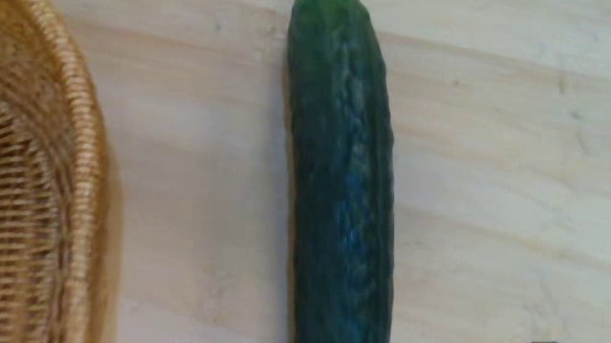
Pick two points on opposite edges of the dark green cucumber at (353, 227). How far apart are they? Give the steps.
True span ≈ 3.6 cm
Opposite edges: (295, 229), (392, 227)
Apparent span = √((392 − 295)² + (229 − 227)²) = 97 px
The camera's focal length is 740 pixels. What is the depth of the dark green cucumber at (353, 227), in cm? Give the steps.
Distance from the camera = focal length × true span / apparent span = 740 × 3.6 / 97 = 27.5 cm
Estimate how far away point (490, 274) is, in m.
0.295
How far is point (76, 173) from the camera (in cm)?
26.3
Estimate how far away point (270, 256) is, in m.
0.317
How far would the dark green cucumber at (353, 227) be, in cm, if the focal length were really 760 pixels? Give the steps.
Distance from the camera = focal length × true span / apparent span = 760 × 3.6 / 97 = 28.2 cm
